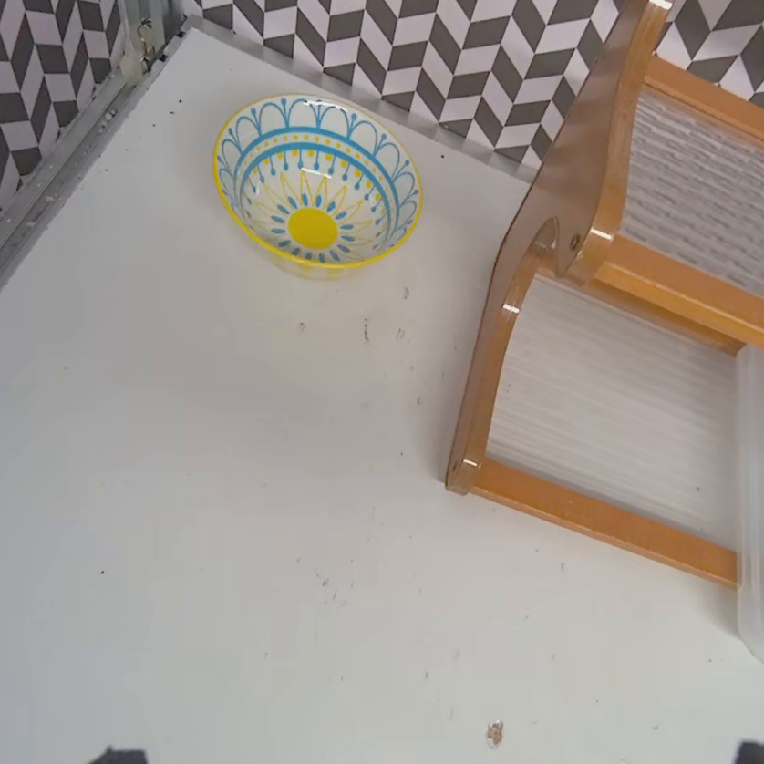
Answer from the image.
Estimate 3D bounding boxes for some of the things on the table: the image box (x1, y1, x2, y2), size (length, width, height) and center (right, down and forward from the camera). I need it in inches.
1. blue yellow patterned bowl: [214, 95, 423, 278], [4.9, 3.5, 2.0], [-1.7, -4.5, 16.3] in

